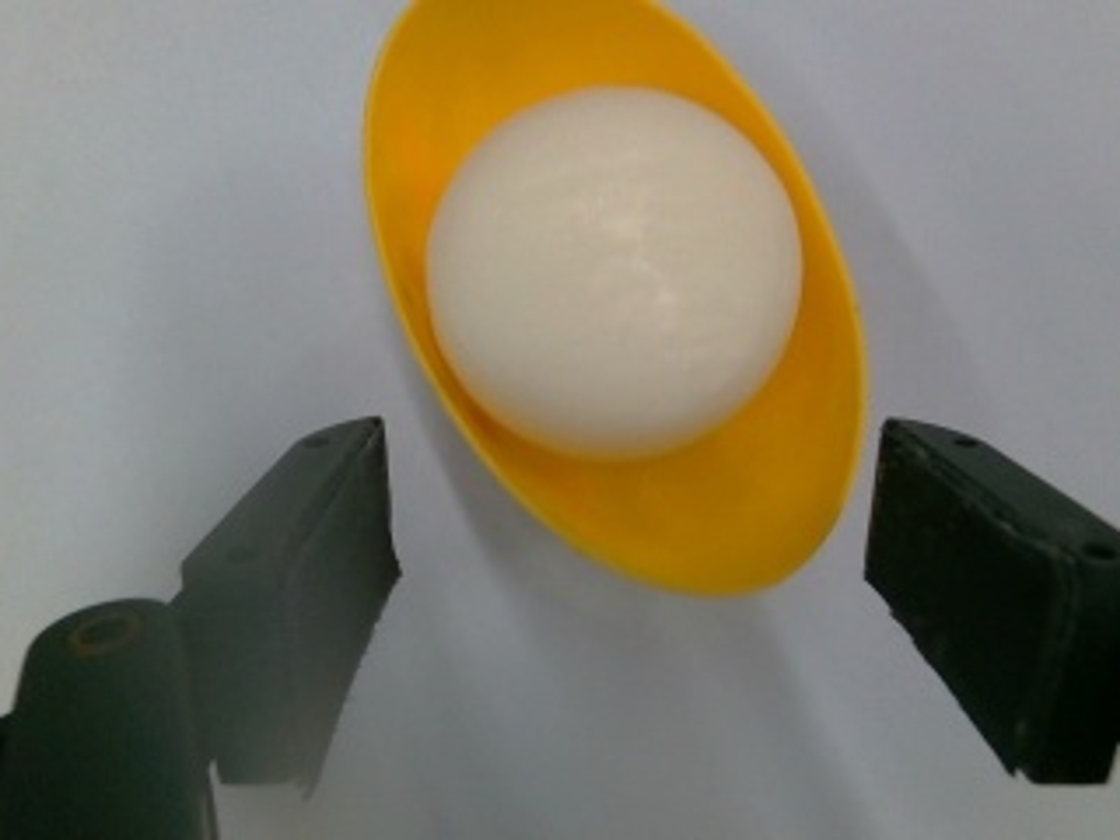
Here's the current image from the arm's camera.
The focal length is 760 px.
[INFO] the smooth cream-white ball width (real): 0.062 m
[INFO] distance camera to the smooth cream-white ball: 0.121 m
